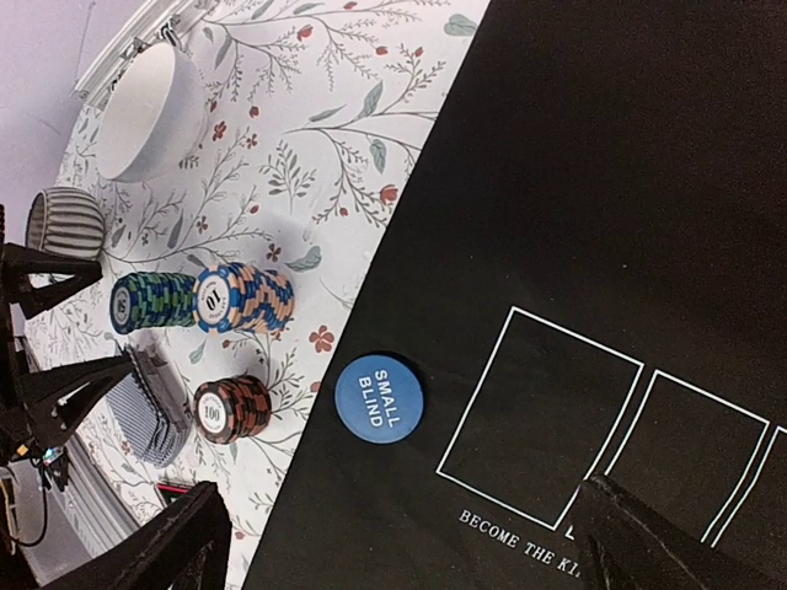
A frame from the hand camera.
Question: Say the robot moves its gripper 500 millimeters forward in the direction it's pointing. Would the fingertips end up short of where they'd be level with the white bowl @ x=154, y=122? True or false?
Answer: false

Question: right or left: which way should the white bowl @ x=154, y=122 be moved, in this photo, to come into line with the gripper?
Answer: right

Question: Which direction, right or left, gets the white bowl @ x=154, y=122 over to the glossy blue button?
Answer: right

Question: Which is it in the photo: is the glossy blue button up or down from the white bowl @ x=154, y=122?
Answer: down

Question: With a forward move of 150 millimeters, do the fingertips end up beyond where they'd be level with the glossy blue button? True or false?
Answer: true

